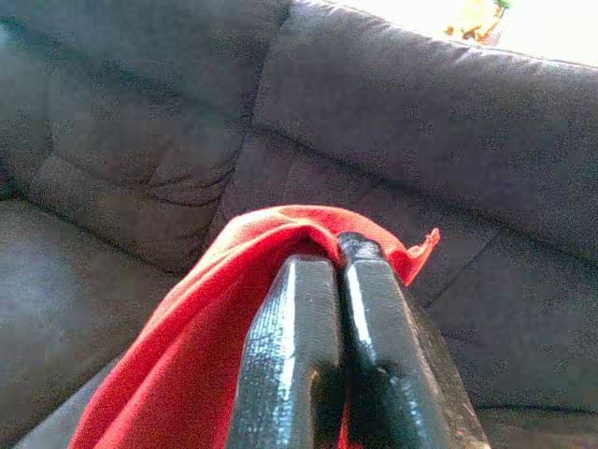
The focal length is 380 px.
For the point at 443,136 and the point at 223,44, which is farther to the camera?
the point at 223,44

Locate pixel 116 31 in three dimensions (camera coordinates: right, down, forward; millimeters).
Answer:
(-309, -318, 627)

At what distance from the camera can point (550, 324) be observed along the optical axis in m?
0.53

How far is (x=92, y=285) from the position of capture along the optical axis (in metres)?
0.66

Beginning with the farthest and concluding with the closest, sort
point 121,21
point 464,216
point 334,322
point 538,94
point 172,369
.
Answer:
point 121,21, point 464,216, point 538,94, point 172,369, point 334,322

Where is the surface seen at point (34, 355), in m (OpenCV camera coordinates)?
(-0.368, 0.184, 0.516)

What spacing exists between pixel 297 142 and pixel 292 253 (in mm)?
535

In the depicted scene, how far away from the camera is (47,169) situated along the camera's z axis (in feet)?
2.59

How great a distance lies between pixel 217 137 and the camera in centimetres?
66.4

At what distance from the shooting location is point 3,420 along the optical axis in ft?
1.48

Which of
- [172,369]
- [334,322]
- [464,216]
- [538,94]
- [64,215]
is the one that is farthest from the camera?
[64,215]

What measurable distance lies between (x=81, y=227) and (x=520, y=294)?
81.6 cm

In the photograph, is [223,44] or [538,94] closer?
[538,94]

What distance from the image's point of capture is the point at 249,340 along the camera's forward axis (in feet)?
0.21

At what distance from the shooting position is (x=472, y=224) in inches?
20.67

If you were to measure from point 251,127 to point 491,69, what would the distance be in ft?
1.22

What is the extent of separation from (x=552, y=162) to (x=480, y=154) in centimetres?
7.8

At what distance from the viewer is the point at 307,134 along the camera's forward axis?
574mm

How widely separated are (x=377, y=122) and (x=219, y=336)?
46.0 centimetres

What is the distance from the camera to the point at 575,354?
0.52 meters

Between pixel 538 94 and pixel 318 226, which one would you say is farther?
pixel 538 94

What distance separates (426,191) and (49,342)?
1.886 feet

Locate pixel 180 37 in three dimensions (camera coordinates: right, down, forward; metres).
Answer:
(-0.190, -0.289, 0.591)
